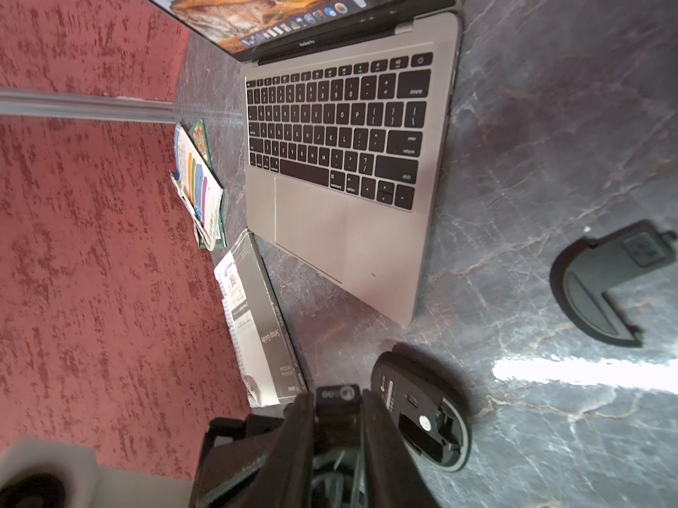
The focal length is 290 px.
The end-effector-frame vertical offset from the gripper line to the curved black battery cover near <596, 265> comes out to one centimetre up.
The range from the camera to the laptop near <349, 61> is twenty-five centimetres.
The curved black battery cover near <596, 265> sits fifteen centimetres from the camera.
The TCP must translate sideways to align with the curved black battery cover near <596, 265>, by fourteen centimetres to the right.
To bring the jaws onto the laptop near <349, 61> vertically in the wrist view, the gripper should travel eleven centimetres up.
